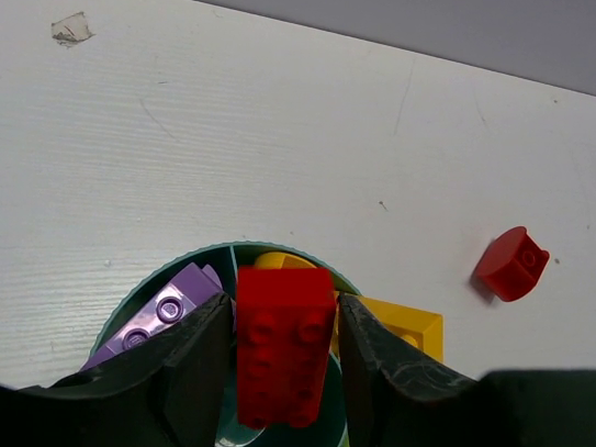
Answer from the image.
Check whether the width of the red lego located at column 287, row 306 is under 2 in.

yes

What is the distance between the camera and the red lego located at column 287, row 306 in inches?

5.2 in

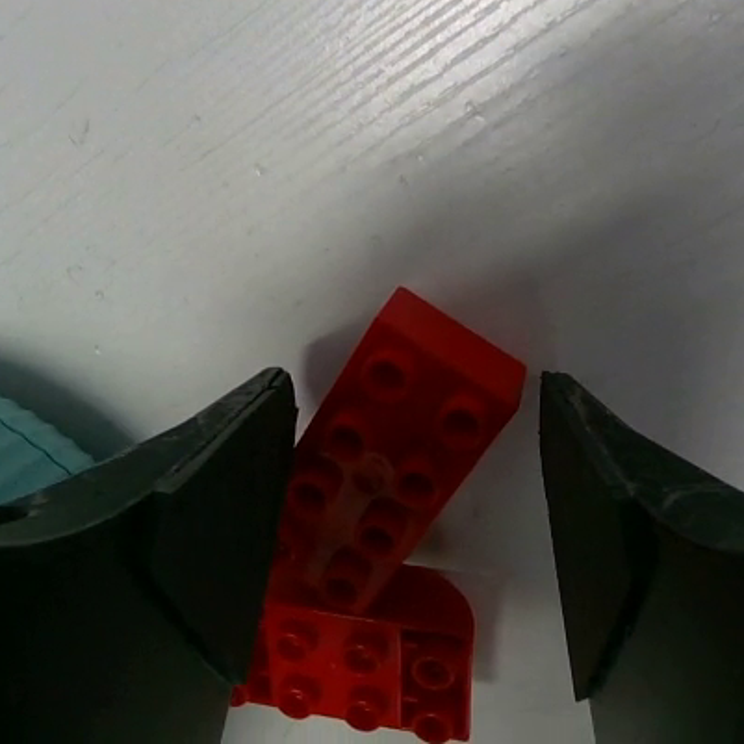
What is the distance between the camera and the red lego located at column 423, row 396 in inches?

5.2 in

